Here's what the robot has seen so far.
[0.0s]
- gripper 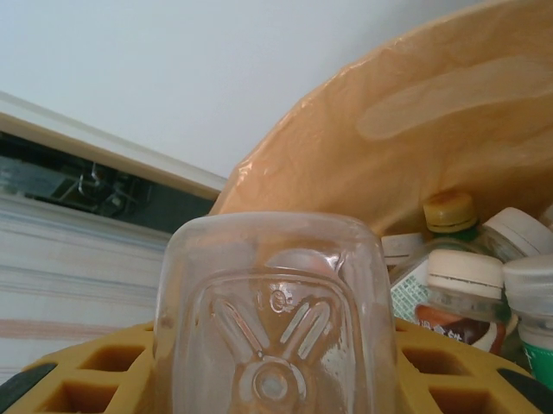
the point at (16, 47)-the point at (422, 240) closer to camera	The point at (422, 240).
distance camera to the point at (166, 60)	0.426 meters.
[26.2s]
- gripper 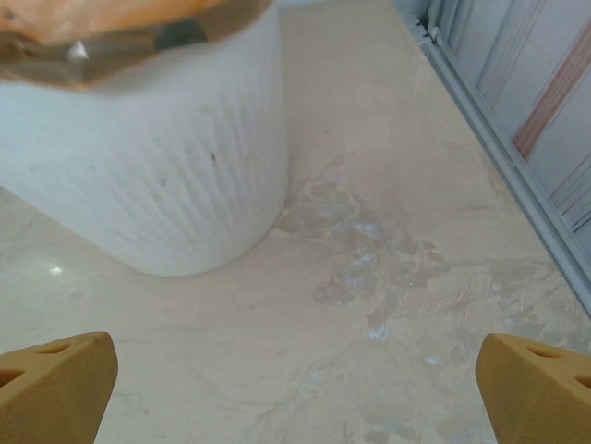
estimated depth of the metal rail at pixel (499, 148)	0.426 meters.
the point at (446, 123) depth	0.424 meters.
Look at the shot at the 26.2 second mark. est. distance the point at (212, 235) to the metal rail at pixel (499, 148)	0.348 meters.
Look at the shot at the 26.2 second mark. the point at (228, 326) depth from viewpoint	0.329 meters.
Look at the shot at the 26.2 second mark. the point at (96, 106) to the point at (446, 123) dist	0.381 meters.
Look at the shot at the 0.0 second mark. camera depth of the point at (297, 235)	0.073 meters.
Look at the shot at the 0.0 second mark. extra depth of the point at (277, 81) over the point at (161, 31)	0.064 meters.
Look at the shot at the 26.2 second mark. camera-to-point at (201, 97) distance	0.188 meters.
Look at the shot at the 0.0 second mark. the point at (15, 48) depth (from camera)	0.421 meters.
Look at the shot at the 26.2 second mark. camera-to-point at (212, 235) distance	0.299 meters.
